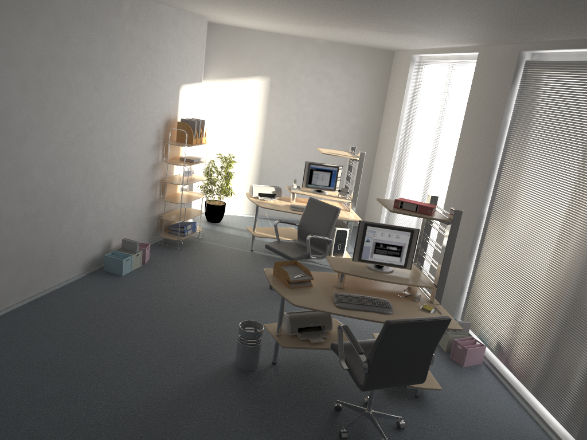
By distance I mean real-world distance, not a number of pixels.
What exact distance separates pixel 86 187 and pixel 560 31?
4560 mm

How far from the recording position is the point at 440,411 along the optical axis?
4097mm

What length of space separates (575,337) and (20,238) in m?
4.78

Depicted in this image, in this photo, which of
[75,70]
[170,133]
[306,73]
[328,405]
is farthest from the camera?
[306,73]

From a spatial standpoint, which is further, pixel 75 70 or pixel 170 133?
pixel 170 133

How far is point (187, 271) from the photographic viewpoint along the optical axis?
6.09m

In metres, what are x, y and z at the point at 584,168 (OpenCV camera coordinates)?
(2.28, -0.41, 3.98)

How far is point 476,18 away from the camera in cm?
367

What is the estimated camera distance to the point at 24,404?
3518mm

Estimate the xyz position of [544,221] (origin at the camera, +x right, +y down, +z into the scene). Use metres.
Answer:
(2.17, 0.01, 4.40)

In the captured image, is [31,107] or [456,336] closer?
[31,107]

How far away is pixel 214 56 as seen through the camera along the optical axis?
786 cm

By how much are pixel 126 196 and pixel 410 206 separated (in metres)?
3.50

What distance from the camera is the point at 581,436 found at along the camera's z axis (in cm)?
369

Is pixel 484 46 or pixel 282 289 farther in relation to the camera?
pixel 484 46

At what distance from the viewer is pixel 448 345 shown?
5.02m

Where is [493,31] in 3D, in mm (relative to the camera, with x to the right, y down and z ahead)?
(1675, -1579, 4262)

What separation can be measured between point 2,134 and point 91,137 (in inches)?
43.1

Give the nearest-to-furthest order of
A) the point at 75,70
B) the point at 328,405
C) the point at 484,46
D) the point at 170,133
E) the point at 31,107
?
the point at 328,405, the point at 31,107, the point at 75,70, the point at 484,46, the point at 170,133

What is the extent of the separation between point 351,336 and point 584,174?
2.26m

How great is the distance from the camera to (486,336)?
5097mm

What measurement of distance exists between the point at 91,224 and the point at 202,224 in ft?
8.11

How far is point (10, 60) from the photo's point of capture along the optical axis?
4136mm
